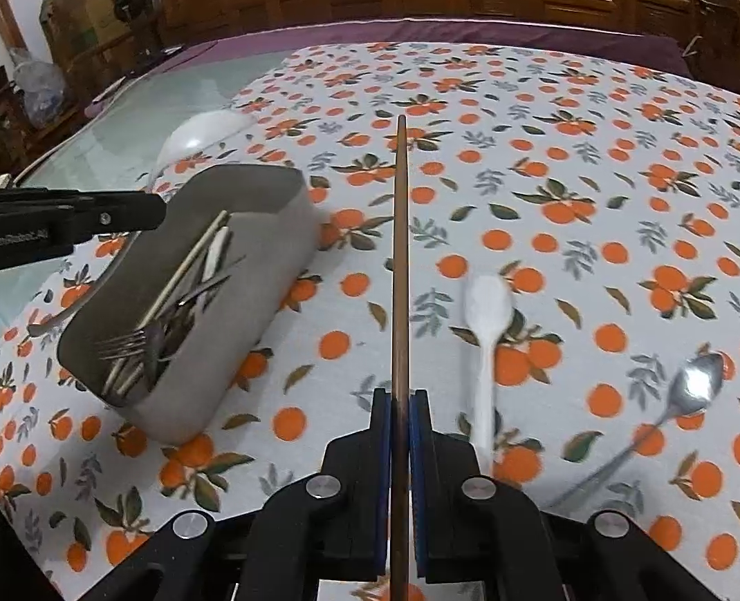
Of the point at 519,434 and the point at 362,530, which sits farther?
the point at 519,434

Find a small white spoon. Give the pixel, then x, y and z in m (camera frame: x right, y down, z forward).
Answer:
(485, 316), at (0.066, 0.009, 0.239)

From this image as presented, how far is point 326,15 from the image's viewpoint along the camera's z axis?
4.045 ft

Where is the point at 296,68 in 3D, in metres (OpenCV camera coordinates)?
(-0.126, -0.379, 0.619)

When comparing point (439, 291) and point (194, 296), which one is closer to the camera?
point (439, 291)

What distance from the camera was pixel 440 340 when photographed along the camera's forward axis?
0.25 meters

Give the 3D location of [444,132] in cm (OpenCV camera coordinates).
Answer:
(7.3, -16.9, 39.9)

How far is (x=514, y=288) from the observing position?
26.4 cm

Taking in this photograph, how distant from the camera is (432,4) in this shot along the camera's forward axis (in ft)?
3.47

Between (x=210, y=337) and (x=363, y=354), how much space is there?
0.301 feet

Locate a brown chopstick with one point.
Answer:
(400, 262)

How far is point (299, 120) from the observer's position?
1.573 ft

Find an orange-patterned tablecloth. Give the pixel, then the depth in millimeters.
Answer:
(609, 219), 285 millimeters

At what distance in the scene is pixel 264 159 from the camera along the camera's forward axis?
1.416 feet

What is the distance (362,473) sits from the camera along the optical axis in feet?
0.28

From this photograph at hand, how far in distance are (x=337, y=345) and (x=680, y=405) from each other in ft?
0.68

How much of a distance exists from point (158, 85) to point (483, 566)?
1058 mm

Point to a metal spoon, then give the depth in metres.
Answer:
[688,385], 0.178 metres

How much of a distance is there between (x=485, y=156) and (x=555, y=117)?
4.54 inches

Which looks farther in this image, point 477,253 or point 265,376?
point 477,253

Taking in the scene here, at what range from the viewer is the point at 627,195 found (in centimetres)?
29.8

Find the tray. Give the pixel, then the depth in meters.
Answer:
(242, 309), 0.257 meters
